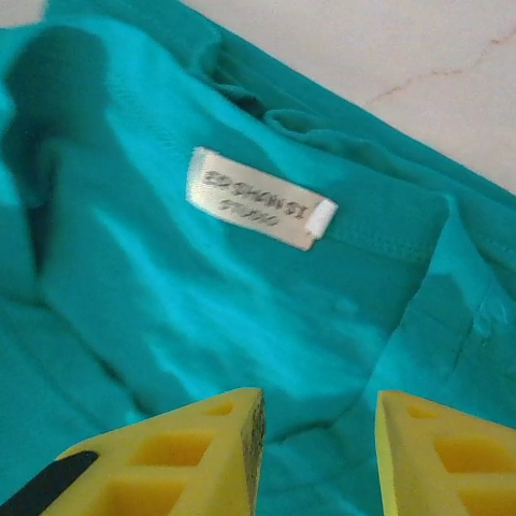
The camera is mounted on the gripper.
> will need to grip the small white label, how wide is it
(in millimetres) No need to be exact.
16 millimeters
> please estimate depth for the small white label
(in millimetres) No need to be exact.
118 millimeters
> The small white label: how long, in millimetres? No need to be exact.
41 millimeters
> I want to know how far the t-shirt is from the camera. (in millimetres) No need to be exact.
132 millimeters
